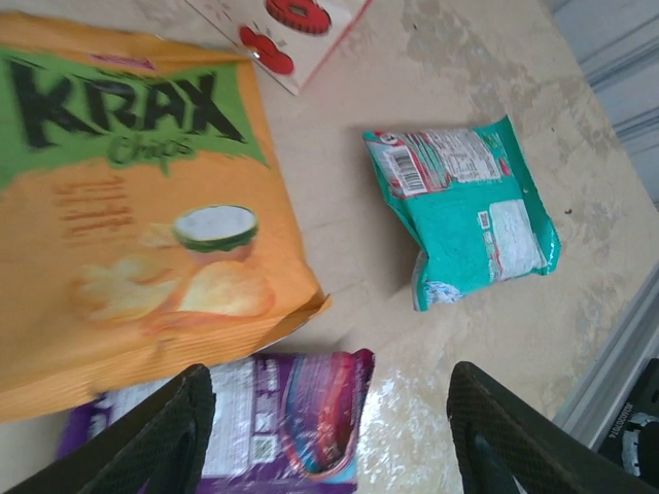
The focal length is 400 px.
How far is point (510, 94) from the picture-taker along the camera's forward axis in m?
0.387

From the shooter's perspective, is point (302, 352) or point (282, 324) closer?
point (282, 324)

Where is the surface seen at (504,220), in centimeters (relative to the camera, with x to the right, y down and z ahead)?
(13.1, -1.7, 29.3)

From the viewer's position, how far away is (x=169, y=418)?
0.247 ft

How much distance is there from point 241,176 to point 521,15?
1.272ft

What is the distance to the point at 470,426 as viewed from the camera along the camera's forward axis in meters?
0.085

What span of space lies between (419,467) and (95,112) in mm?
284

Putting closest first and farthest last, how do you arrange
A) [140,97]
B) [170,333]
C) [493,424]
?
[493,424]
[170,333]
[140,97]

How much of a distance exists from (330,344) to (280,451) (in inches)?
2.89

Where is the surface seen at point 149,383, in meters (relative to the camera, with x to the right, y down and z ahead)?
(-0.081, 0.064, 0.183)

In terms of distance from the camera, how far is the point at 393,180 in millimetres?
260

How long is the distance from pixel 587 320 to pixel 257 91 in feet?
1.165

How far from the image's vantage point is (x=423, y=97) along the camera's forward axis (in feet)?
1.095

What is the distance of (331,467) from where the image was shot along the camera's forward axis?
0.679 ft

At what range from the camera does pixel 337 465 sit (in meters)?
0.209

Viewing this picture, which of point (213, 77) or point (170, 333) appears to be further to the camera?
point (213, 77)

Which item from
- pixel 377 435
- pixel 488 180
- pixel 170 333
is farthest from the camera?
pixel 488 180

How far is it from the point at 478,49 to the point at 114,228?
14.21 inches

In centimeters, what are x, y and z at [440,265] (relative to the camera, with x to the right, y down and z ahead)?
(7.3, 1.3, 25.4)

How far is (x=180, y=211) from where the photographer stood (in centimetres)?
19.1

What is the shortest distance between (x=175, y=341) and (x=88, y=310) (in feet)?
0.125

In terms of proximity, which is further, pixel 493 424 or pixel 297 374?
pixel 297 374

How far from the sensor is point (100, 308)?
163 millimetres
